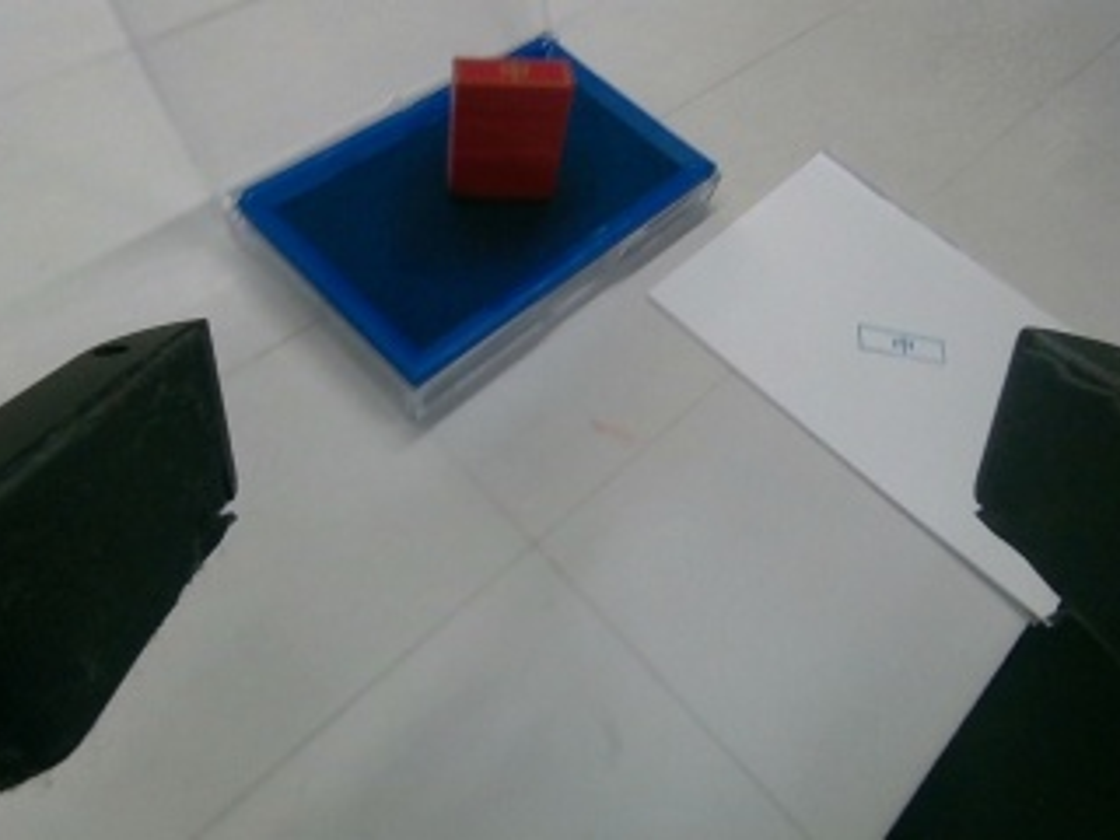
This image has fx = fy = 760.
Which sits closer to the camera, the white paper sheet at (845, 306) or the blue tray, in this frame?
I'd say the blue tray.

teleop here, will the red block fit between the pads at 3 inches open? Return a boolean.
True

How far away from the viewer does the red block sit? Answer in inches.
Looks like 8.1 inches.

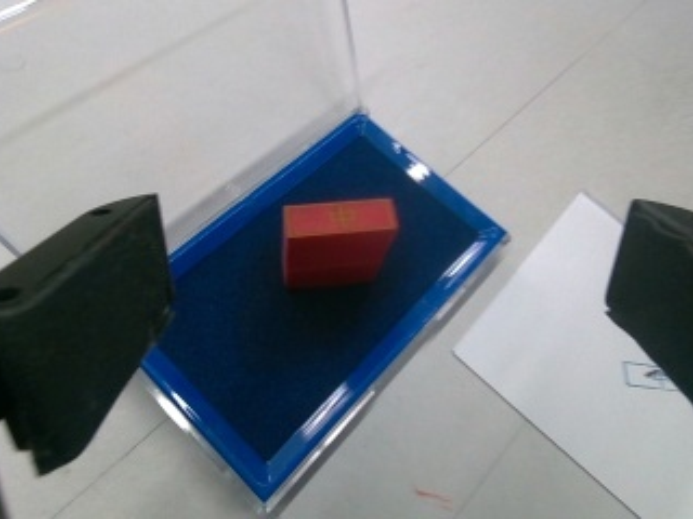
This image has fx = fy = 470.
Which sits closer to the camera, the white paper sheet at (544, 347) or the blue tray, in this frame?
I'd say the blue tray.

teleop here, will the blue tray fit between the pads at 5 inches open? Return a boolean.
True

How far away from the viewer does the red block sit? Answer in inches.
Looks like 5.4 inches.

